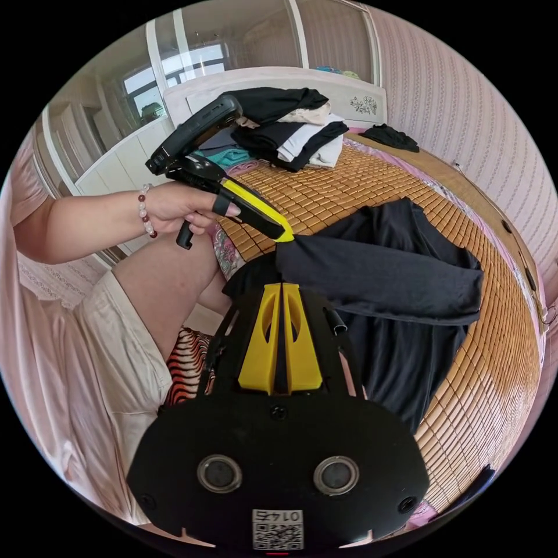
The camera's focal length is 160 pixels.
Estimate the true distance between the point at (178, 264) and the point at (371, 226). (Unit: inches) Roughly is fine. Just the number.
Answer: 18
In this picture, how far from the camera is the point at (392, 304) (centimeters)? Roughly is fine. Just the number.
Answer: 23
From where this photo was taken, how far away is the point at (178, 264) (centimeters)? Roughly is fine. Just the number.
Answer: 32
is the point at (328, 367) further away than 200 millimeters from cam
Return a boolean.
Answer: False
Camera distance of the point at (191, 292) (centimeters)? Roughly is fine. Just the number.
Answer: 35
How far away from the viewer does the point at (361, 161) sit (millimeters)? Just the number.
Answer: 595
